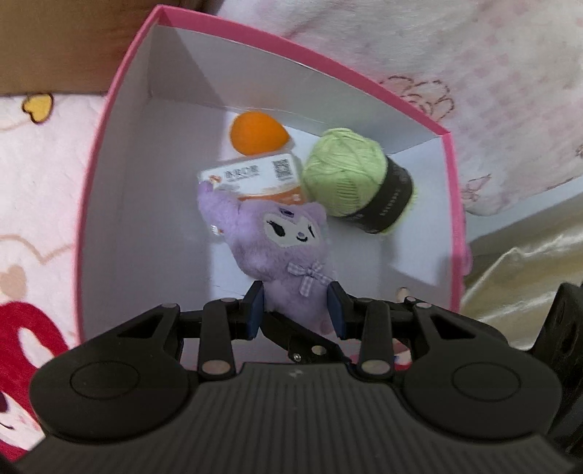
Q: Say the depth of the spot at pixel column 516, row 306.
A. 21.4 inches B. 11.0 inches
A: A. 21.4 inches
Q: Camera distance of the spot at pixel column 419, row 38?
A. 8.5 inches B. 6.0 inches
A: B. 6.0 inches
Q: Is the spot at pixel column 295, row 371 or the spot at pixel column 104, row 186 the nearer one?
A. the spot at pixel column 104, row 186 B. the spot at pixel column 295, row 371
A: B. the spot at pixel column 295, row 371
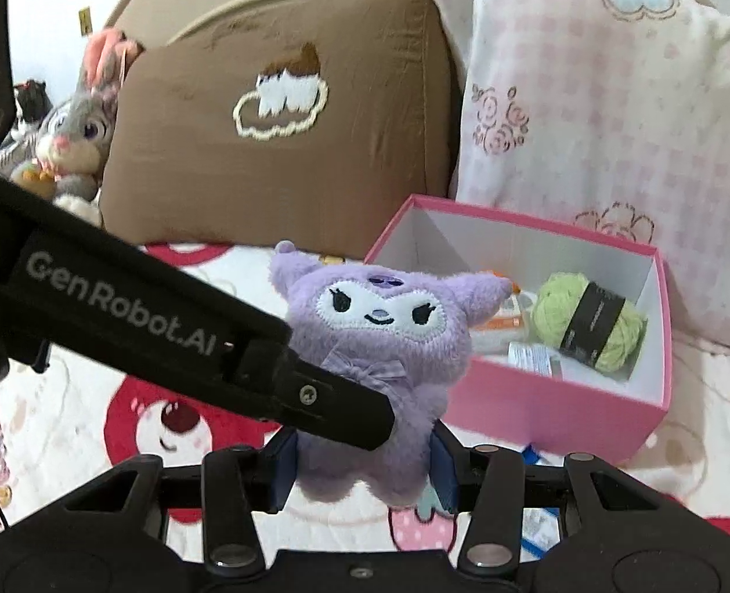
Q: Say the depth of the spot at pixel column 685, row 199.
A. 24.7 inches B. 13.6 inches C. 44.8 inches D. 7.5 inches
A: B. 13.6 inches
Q: Camera distance of the spot at pixel column 434, row 64?
A. 8.4 inches B. 34.5 inches C. 17.1 inches
A: C. 17.1 inches
Q: Is the spot at pixel column 228, row 13 or the spot at pixel column 515, row 478 the nearer one?
A. the spot at pixel column 228, row 13 B. the spot at pixel column 515, row 478
A: B. the spot at pixel column 515, row 478
